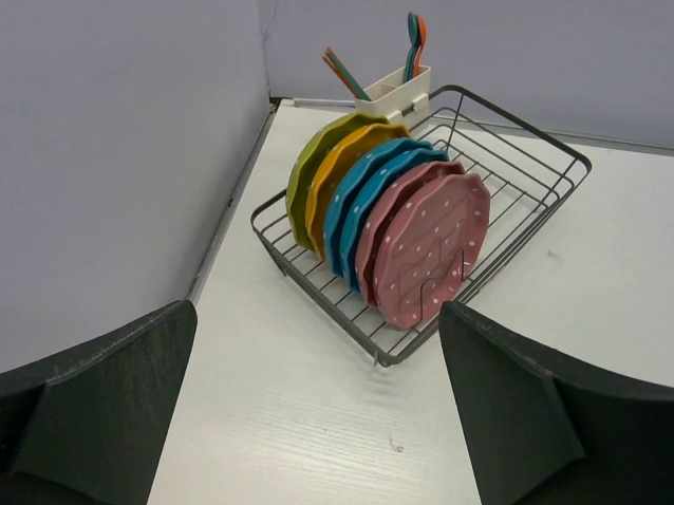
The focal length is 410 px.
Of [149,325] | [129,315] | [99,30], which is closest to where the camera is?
[149,325]

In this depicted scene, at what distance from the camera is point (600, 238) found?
0.61m

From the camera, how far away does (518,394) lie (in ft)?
0.29

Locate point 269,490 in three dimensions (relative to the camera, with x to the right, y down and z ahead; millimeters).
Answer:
(-71, 251, 427)

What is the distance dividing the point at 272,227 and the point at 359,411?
29.3cm

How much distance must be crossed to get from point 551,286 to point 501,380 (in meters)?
0.54

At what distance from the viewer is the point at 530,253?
1.959 ft

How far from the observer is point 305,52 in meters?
0.74

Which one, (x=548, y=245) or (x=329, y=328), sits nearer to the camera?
(x=329, y=328)

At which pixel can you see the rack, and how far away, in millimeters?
[524,182], 673 millimeters

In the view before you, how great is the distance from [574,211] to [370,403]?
43.7cm

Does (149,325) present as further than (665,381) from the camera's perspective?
No

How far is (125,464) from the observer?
97 millimetres

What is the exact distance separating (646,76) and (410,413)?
641 mm

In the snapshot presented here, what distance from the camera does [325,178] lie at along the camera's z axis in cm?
44.2

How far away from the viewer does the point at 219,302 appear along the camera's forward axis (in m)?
0.55

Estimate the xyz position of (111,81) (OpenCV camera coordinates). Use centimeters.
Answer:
(-21.2, -16.0, 38.4)

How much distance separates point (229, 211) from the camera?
2.137ft
